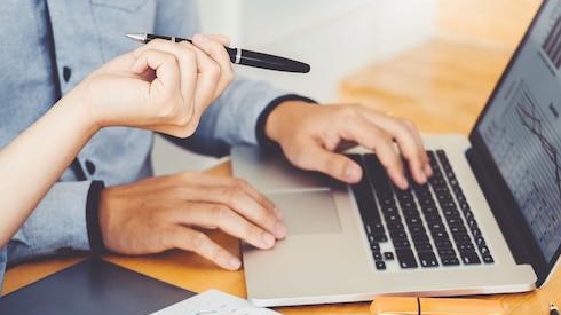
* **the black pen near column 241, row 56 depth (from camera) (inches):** 46.6
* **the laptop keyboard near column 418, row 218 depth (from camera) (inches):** 50.3
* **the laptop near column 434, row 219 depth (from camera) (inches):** 50.1
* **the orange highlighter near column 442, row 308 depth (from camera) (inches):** 44.2
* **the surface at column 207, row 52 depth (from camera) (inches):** 45.1
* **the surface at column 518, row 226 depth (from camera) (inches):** 48.9
